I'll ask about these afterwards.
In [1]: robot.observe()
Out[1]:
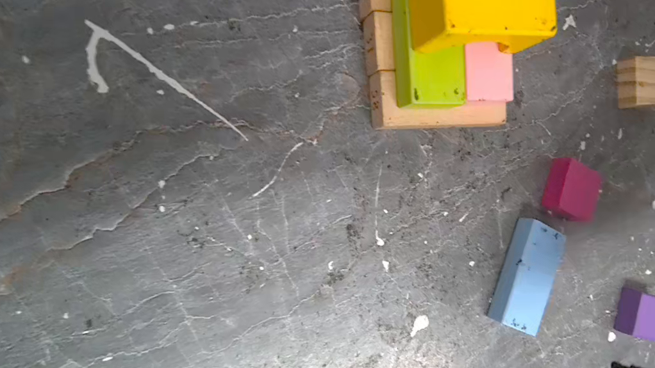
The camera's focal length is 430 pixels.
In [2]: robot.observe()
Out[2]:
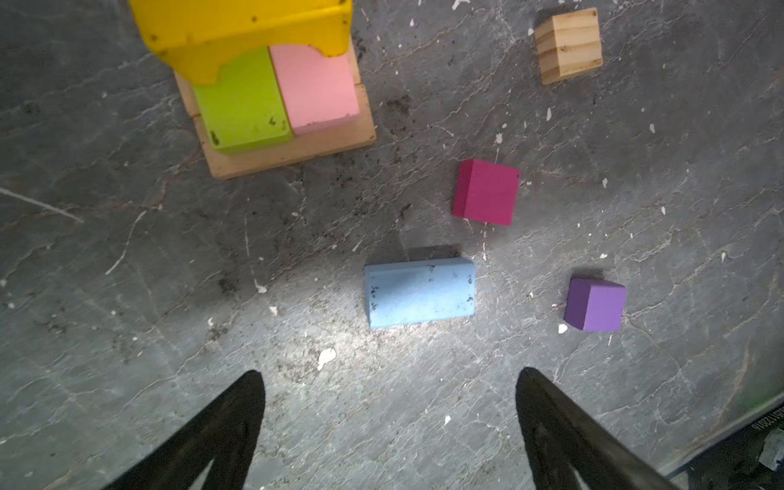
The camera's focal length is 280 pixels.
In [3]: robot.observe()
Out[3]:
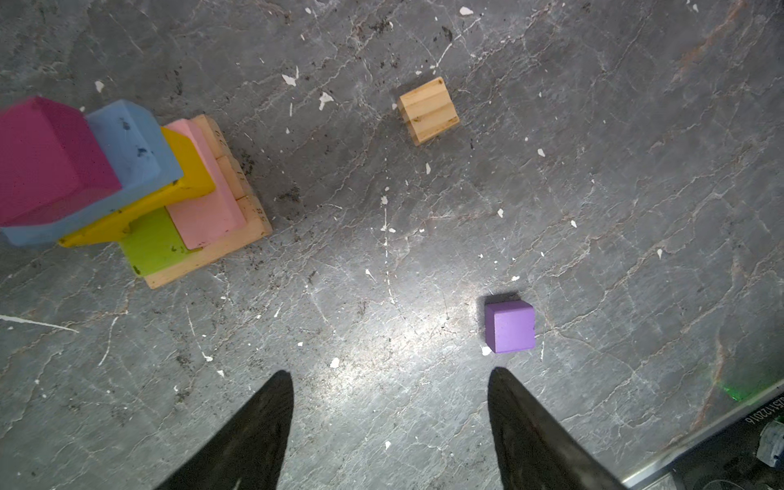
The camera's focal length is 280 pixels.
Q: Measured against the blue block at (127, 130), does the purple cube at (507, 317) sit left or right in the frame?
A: right
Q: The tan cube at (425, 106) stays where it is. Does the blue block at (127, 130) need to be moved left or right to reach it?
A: right
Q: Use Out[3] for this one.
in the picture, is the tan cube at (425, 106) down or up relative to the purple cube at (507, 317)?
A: up
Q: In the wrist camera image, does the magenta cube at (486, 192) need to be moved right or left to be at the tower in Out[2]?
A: left
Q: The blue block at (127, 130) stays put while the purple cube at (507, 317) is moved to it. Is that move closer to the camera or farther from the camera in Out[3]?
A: closer
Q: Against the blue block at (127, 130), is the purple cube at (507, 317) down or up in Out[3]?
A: down
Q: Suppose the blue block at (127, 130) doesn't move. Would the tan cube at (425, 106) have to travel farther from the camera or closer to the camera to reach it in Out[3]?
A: closer
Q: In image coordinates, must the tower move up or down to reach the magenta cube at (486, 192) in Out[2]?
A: down
